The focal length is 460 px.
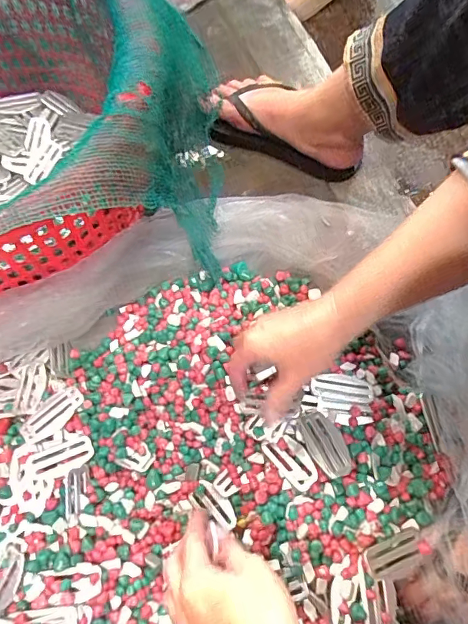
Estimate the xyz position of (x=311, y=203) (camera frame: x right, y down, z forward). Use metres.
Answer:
(0.090, -0.127, 0.542)

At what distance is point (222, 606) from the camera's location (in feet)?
0.931

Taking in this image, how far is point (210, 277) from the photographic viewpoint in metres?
0.511

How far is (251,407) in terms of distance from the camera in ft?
1.449

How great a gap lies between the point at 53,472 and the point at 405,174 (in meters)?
0.653

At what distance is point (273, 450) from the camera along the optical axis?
427 mm

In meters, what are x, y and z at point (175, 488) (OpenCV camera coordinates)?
(-0.057, 0.171, 0.450)

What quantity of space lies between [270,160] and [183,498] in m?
0.412

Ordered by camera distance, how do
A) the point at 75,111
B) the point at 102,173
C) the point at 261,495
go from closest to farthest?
1. the point at 102,173
2. the point at 261,495
3. the point at 75,111

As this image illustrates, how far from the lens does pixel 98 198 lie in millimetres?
365

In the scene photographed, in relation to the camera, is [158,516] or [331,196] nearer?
[158,516]

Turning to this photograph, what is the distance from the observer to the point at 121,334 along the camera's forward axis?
0.509 metres

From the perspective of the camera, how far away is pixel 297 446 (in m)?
0.421

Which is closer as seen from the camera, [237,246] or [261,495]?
[261,495]

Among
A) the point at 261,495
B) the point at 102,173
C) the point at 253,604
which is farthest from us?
the point at 261,495

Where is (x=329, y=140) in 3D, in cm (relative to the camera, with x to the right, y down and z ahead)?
(11.1, -20.0, 54.0)

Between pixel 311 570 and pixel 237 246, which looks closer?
pixel 311 570

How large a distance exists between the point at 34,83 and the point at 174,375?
0.440 meters

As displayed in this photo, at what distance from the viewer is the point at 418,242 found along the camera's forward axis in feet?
1.080

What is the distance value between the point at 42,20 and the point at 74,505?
539 mm

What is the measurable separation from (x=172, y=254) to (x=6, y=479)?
0.287m

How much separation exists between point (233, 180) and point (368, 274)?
29.6 centimetres

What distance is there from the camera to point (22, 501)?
0.430 metres
